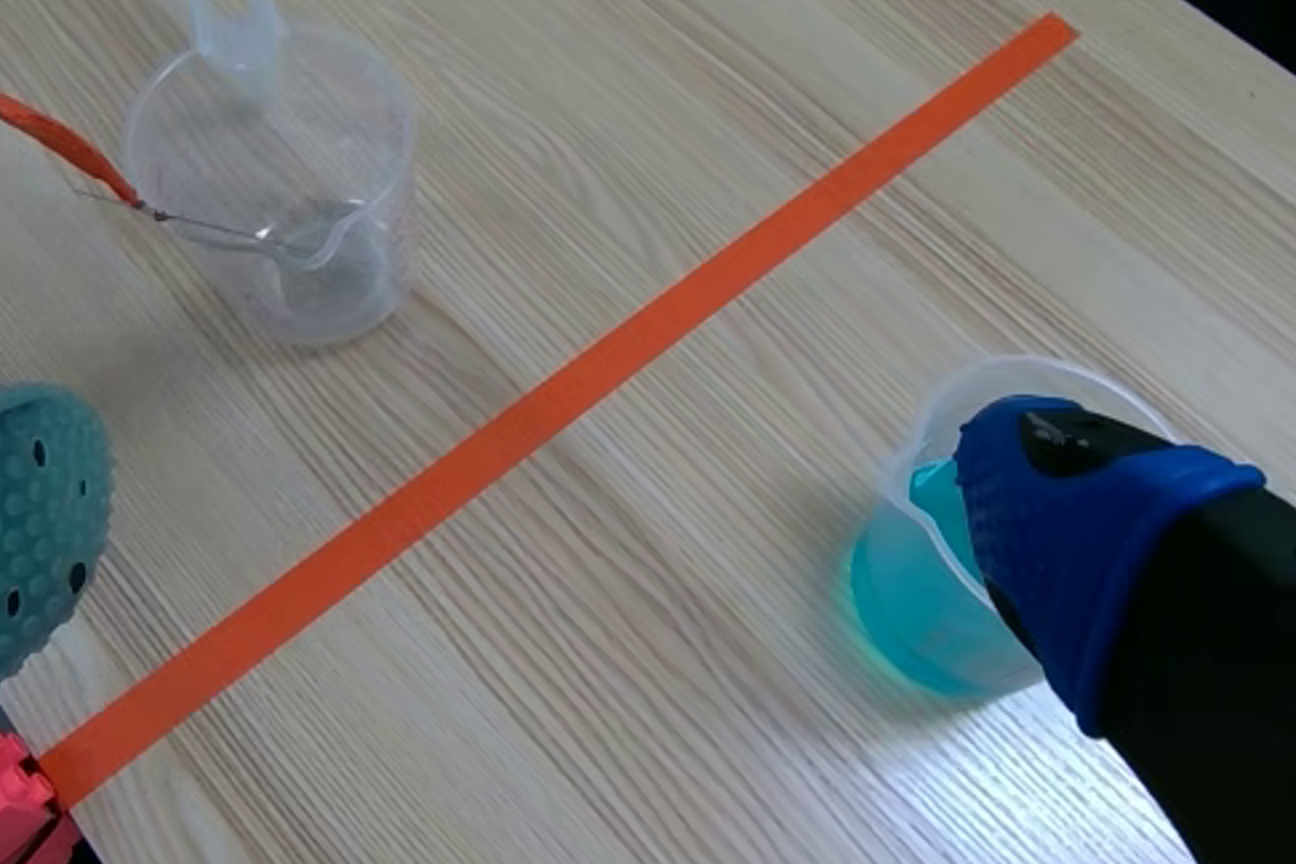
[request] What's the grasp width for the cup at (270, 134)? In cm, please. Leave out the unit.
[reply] 9.8
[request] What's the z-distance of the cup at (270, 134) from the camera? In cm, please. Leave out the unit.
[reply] 40.2
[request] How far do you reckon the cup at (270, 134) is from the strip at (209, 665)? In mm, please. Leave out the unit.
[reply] 199
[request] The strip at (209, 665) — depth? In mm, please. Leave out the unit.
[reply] 346
